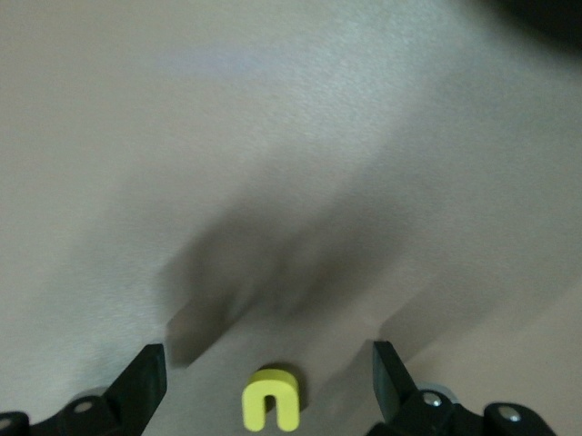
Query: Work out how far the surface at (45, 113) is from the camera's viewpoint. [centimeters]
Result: The depth is 13.7 cm.
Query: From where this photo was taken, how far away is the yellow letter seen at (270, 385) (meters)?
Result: Depth: 0.145 m.
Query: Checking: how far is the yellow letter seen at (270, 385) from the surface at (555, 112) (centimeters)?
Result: Somewhere around 15.5 cm.
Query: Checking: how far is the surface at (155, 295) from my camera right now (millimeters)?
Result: Around 148 mm.
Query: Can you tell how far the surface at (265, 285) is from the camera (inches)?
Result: 5.8 in or so.
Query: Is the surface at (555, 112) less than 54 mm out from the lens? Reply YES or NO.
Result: NO.
